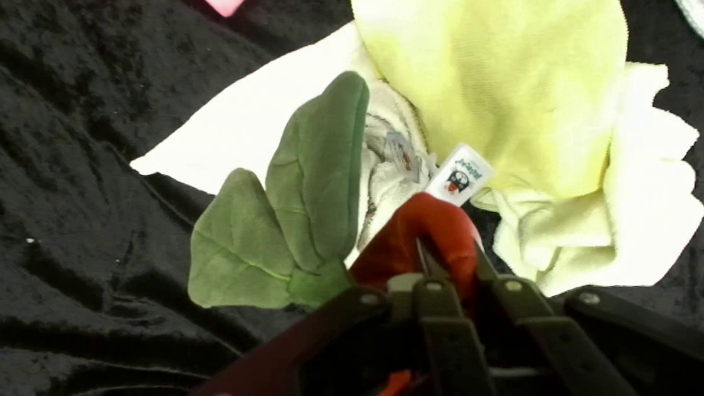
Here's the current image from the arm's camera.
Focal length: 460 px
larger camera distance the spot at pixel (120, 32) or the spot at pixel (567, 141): the spot at pixel (120, 32)
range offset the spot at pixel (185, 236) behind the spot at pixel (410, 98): 6.9 centimetres
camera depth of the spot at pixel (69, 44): 35.2 centimetres
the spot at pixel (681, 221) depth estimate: 34.7 centimetres
